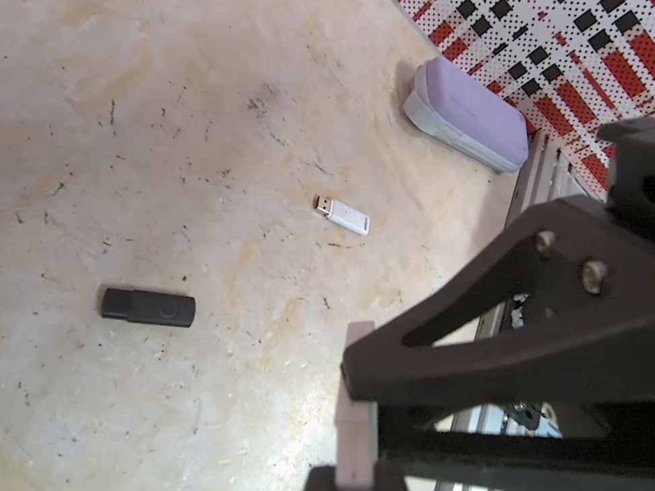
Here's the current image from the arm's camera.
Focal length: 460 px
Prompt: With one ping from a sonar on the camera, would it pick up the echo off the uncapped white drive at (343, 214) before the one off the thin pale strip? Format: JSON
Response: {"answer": "no"}

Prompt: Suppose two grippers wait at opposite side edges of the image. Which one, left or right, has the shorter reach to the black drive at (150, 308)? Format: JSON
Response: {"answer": "left"}

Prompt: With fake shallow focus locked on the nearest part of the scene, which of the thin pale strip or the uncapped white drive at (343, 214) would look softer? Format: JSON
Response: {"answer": "the uncapped white drive"}

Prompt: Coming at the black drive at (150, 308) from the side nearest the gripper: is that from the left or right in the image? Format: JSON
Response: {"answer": "right"}

